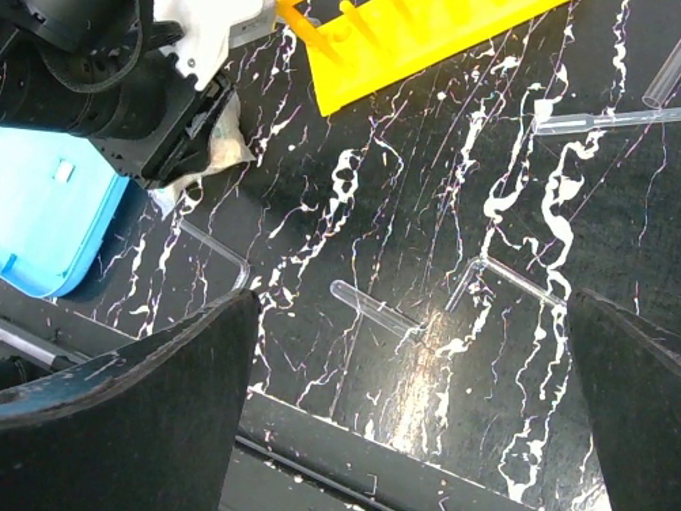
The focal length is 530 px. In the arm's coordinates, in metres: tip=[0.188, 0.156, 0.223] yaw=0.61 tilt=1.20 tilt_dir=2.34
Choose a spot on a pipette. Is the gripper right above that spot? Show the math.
Pipette: pixel (572, 122)
Spot straight below the gripper: (549, 357)
Error right in the image ≈ 0.030 m
Error up in the image ≈ 0.155 m
Image right, in the arm's axes = (cos(yaw), sin(yaw)) = (cos(0.61), sin(0.61)) = (0.820, 0.573)
Image up, in the arm's axes = (-sin(yaw), cos(yaw)) = (-0.573, 0.820)
Move = error right × image right + error up × image up = 0.030 × (0.820, 0.573) + 0.155 × (-0.573, 0.820) = (-0.064, 0.144) m
Target = tip + move = (0.188, 0.156) + (-0.064, 0.144) = (0.124, 0.300) m
Distance to move = √((-0.064)² + 0.144²) = 0.158 m
Lined up (within 0.02 m)? 0.158 ≥ 0.02, so no
